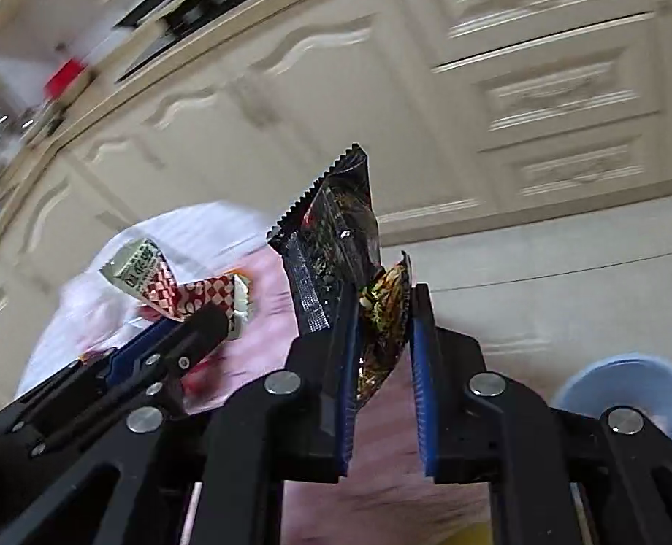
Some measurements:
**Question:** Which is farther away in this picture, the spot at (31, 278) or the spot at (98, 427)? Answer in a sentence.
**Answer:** The spot at (31, 278) is deeper.

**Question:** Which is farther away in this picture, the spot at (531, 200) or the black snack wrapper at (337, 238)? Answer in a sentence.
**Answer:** The spot at (531, 200) is deeper.

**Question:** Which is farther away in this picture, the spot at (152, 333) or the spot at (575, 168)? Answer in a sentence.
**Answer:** The spot at (575, 168) is deeper.

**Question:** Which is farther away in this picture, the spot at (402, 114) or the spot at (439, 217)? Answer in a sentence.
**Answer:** The spot at (439, 217) is deeper.

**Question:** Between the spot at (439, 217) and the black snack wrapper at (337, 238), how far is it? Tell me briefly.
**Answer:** Looks like 40.0 in.

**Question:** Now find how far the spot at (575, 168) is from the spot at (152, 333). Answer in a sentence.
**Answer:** My estimate is 36.5 in.

